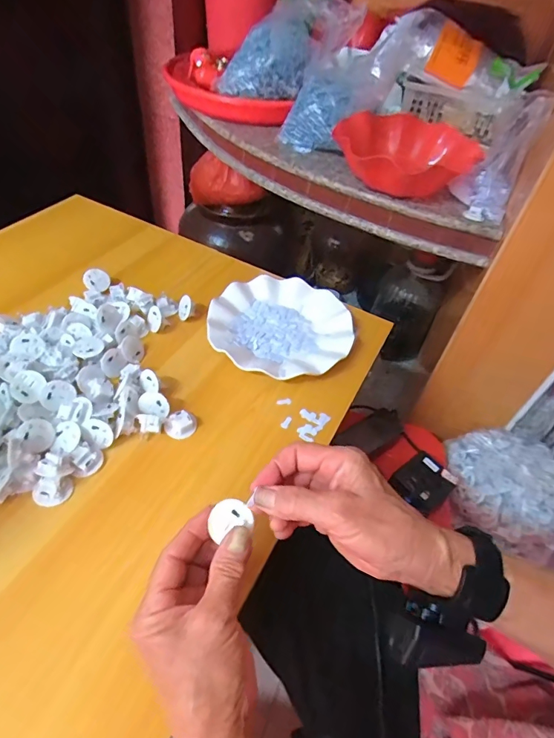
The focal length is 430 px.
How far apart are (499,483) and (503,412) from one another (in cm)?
16.6

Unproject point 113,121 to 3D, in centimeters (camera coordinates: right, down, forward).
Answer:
(-42.4, -64.2, 111.9)

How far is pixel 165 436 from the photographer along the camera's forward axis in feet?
1.468

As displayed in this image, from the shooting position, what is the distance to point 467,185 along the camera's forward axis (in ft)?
2.242

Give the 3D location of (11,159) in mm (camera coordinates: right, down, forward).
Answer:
(-723, -569, 1175)

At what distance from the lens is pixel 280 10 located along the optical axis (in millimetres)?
690

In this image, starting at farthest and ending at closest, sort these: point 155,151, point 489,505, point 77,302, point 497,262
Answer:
point 155,151 → point 489,505 → point 497,262 → point 77,302

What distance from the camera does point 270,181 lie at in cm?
78.1

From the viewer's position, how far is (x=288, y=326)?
577 millimetres

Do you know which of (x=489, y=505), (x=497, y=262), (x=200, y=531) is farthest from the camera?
(x=489, y=505)

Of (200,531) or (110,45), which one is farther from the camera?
(110,45)

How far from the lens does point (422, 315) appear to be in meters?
1.090

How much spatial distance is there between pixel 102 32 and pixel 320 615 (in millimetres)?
1213

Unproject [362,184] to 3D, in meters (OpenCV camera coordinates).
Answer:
(0.135, -0.294, 0.688)

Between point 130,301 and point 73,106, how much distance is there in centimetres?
84.9

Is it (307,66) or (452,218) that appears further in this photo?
(307,66)

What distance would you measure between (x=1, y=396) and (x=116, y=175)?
0.994 meters

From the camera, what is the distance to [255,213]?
3.492ft

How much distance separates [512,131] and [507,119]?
0.060 metres

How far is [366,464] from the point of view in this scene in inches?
12.01

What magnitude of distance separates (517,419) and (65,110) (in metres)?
1.283

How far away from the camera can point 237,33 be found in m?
1.034
